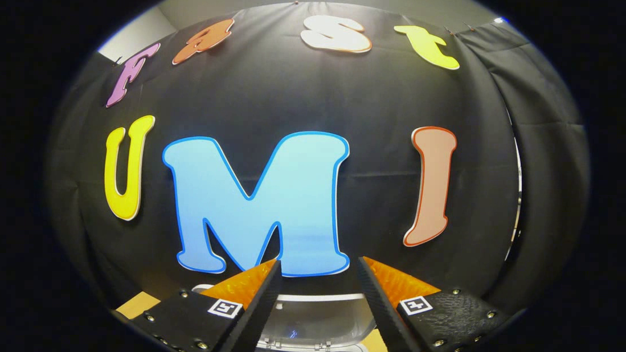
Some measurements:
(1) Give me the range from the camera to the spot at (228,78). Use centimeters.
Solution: Approximately 30.7 centimeters
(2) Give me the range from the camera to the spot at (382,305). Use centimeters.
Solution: Approximately 7.0 centimeters
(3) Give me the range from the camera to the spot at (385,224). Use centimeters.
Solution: Approximately 32.0 centimeters
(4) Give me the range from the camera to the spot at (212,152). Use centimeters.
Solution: Approximately 28.1 centimeters
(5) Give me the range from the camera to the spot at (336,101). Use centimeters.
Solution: Approximately 31.7 centimeters
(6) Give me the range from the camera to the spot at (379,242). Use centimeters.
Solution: Approximately 32.1 centimeters
